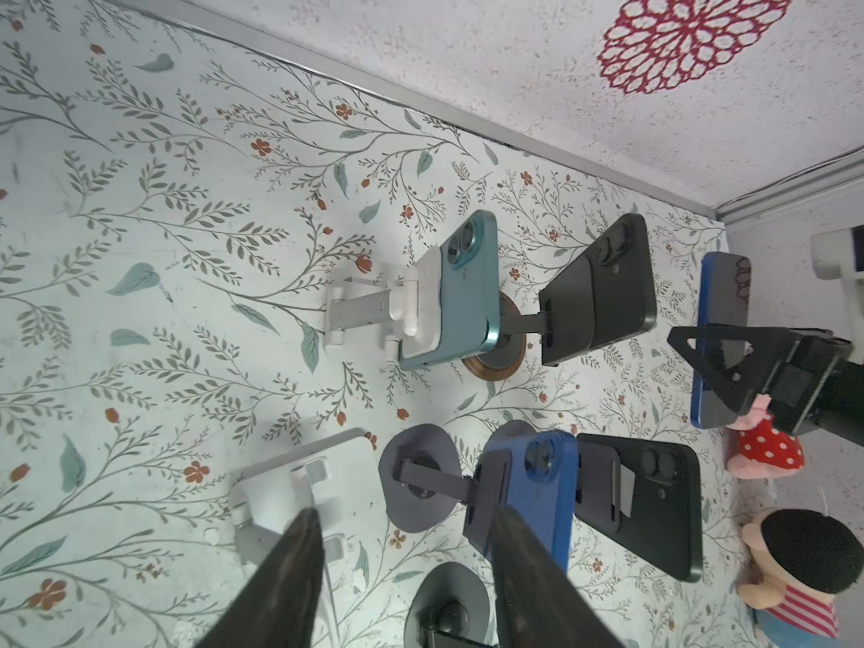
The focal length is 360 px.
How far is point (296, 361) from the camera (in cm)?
29.6
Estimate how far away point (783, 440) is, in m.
0.50
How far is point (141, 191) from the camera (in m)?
0.27
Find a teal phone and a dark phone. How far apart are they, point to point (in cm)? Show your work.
Teal phone: pixel (468, 287), depth ≈ 19.6 cm
Dark phone: pixel (599, 298), depth ≈ 24.9 cm
Difference across the image ≈ 9.8 cm
Depth difference = 24.9 - 19.6 = 5.3 cm
Distance = √(difference across the image² + depth difference²) = √(9.8² + 5.3²) = 11.1 cm
